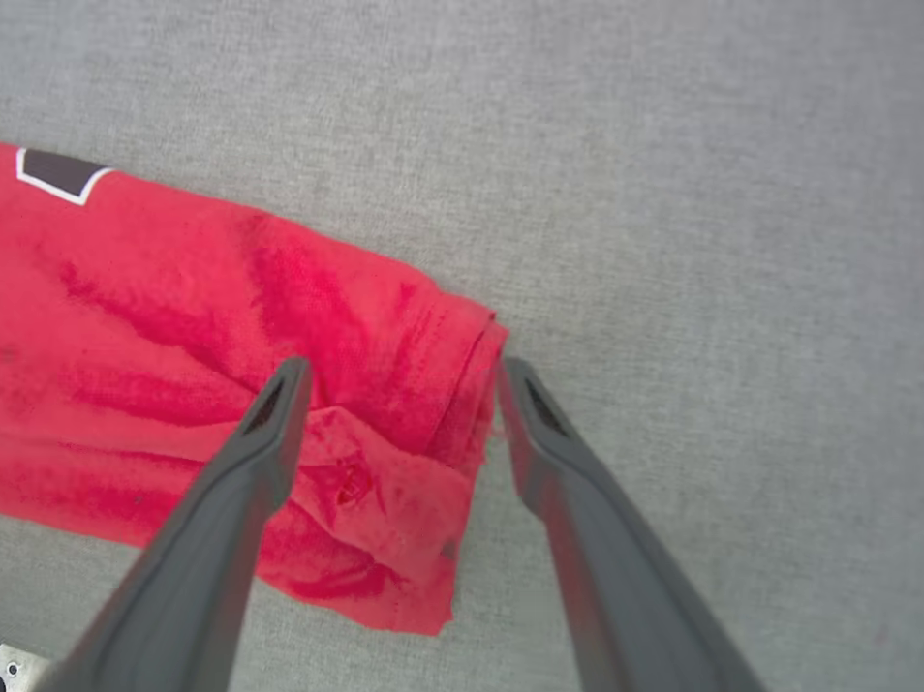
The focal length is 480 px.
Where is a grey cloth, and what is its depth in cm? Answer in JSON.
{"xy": [696, 177], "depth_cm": 16.7}
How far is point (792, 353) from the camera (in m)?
0.158
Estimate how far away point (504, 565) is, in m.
0.161
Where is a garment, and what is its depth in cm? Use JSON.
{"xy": [46, 311], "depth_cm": 17.0}
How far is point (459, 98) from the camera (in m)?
0.175
